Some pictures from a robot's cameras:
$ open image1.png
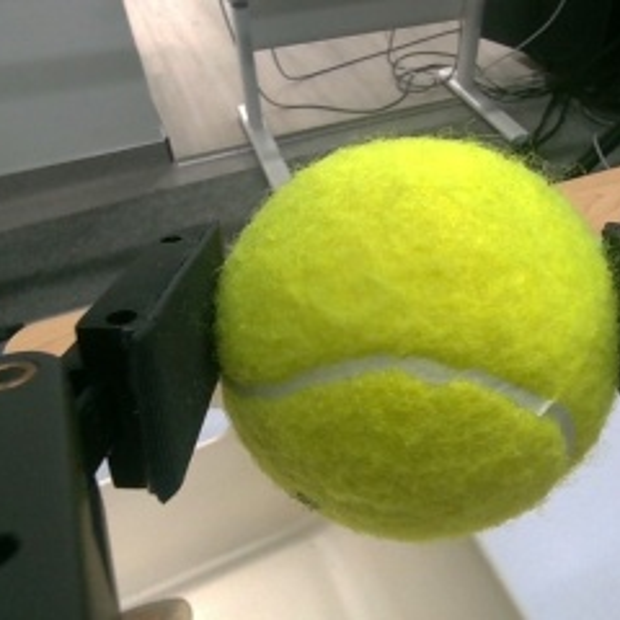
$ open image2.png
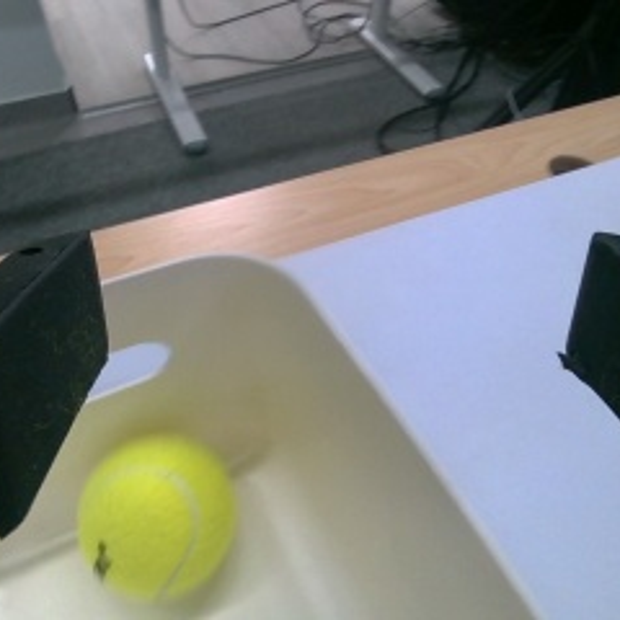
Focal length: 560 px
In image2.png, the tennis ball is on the left.
